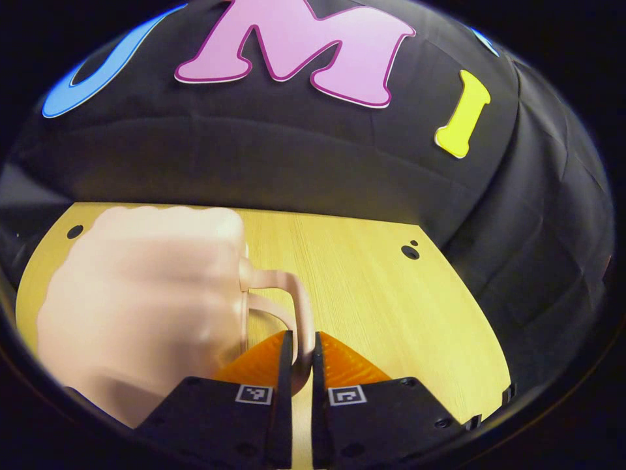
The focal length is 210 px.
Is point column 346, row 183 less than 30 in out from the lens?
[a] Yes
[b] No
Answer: [a] Yes
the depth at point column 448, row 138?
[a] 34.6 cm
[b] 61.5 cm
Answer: [a] 34.6 cm
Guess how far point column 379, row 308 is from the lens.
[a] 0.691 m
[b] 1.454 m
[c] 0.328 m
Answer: [c] 0.328 m
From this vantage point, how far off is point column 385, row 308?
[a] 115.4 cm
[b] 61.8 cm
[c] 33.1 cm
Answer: [c] 33.1 cm
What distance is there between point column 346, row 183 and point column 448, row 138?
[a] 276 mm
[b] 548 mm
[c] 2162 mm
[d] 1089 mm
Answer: [a] 276 mm
